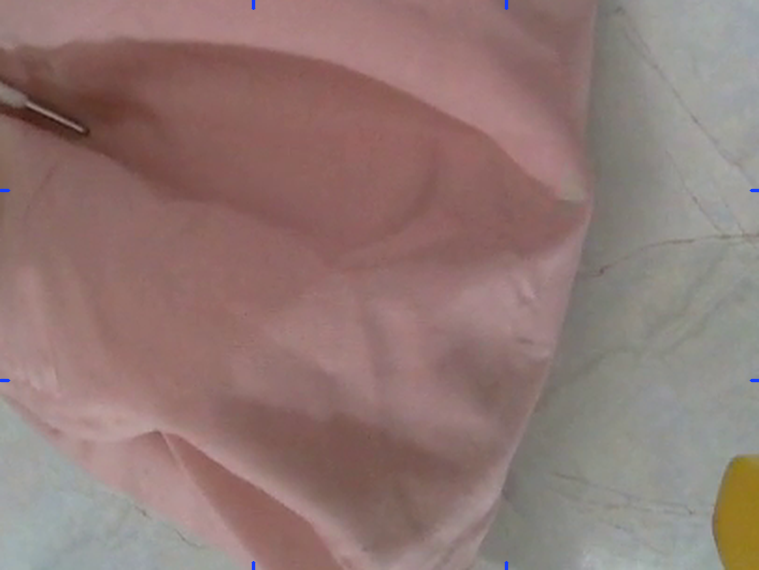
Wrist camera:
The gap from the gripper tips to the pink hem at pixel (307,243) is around 2.7 inches.
